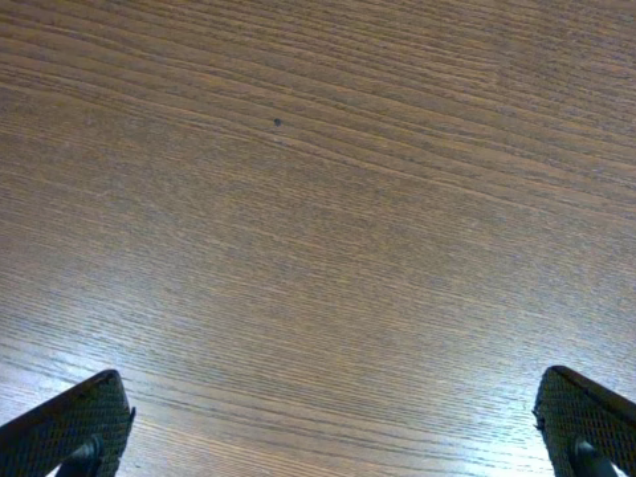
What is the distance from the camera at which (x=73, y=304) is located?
0.833 feet

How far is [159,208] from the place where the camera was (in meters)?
0.235

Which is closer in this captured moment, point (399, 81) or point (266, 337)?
point (399, 81)

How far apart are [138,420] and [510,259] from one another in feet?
0.774

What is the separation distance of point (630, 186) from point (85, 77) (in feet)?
0.914

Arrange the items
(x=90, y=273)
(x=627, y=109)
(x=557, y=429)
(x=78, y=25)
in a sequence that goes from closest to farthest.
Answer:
(x=557, y=429)
(x=627, y=109)
(x=78, y=25)
(x=90, y=273)

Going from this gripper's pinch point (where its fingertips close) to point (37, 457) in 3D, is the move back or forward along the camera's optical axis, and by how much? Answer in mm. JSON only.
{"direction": "back", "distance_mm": 26}

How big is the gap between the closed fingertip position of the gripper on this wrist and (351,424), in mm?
169

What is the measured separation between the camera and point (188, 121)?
22.3 centimetres

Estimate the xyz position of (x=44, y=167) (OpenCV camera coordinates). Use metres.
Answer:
(-0.148, -0.038, 0.239)

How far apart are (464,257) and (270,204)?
10.4cm

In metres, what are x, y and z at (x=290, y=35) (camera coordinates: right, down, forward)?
(-0.013, -0.098, 0.208)

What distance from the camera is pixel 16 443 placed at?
6.6 cm

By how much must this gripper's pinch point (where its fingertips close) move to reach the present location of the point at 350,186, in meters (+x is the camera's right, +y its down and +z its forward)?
(0.013, -0.061, 0.124)

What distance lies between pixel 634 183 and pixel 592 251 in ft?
0.123

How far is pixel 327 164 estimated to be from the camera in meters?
0.218

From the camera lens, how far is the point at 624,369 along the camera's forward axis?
0.219 metres

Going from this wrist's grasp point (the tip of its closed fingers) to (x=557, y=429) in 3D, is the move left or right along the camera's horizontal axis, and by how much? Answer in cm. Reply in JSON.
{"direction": "right", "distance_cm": 4.6}

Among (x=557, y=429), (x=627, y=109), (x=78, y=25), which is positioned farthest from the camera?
(x=78, y=25)

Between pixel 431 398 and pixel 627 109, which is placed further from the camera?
pixel 431 398

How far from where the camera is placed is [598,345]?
218mm

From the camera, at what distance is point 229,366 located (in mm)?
249

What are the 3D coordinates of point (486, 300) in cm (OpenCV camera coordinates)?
(8.9, 3.2, 22.1)

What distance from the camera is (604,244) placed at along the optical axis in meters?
0.208

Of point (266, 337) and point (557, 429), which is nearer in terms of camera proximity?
point (557, 429)

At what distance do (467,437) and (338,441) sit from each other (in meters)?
0.074

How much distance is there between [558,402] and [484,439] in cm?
17.8
